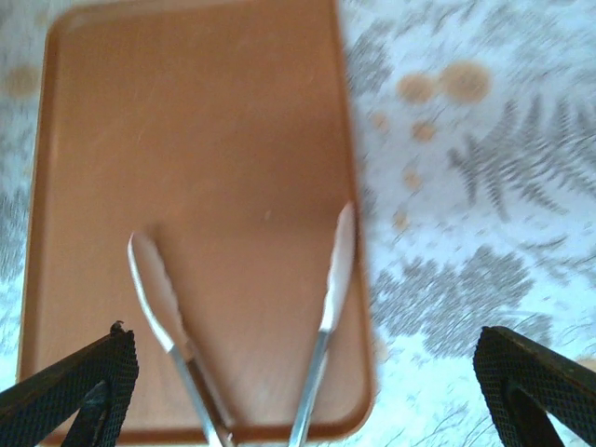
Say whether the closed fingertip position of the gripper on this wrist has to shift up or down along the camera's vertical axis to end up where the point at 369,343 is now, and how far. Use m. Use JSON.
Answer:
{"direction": "down", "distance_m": 0.051}

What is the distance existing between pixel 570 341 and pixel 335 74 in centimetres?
26.8

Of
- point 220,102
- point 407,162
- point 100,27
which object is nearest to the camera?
point 407,162

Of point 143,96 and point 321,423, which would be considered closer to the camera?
point 321,423

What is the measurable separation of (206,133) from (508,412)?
28.4 centimetres

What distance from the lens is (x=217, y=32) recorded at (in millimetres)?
325

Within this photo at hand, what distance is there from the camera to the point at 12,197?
0.318m

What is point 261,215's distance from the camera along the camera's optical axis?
28.7 centimetres

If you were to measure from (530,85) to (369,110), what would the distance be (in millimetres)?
131

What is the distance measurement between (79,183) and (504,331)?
33.1 centimetres

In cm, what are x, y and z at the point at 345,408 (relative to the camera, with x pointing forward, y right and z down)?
(25.5, 3.2, 12.8)

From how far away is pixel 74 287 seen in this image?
0.291m

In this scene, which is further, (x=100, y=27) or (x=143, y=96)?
(x=100, y=27)

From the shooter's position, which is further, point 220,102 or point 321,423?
point 220,102

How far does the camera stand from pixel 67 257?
0.297 meters

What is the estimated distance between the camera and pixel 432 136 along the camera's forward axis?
0.291 meters

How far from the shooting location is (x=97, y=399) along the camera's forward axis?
8.2 centimetres

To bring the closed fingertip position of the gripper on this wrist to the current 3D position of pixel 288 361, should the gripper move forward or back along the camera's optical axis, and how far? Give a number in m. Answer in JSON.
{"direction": "forward", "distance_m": 0.169}

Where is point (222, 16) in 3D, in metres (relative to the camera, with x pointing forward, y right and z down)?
(0.328, -0.071, -0.192)

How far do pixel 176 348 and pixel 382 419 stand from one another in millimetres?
155

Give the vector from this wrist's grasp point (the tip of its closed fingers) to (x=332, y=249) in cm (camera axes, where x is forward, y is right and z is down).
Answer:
(18.1, 2.3, -1.5)

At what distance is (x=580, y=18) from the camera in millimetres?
298

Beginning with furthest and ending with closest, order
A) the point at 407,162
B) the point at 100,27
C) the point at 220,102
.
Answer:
the point at 100,27 → the point at 220,102 → the point at 407,162

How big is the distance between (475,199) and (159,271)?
0.252m

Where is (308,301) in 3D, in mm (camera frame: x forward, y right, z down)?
(271, 7, 55)

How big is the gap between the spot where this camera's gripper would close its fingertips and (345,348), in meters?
0.179

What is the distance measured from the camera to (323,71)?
1.009 feet
